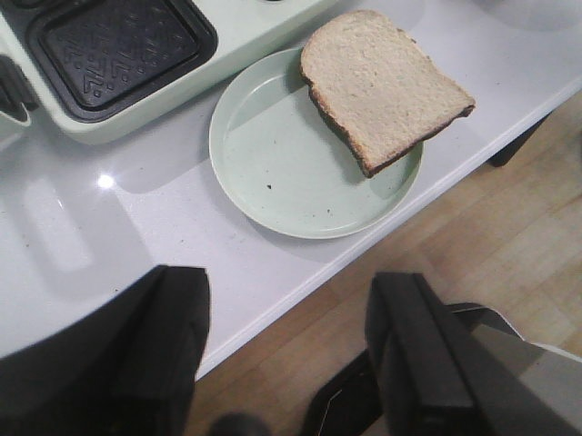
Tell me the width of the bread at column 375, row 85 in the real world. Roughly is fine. About 10 cm, judging by the image.
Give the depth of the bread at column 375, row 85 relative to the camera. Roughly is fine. It's about 40 cm away.
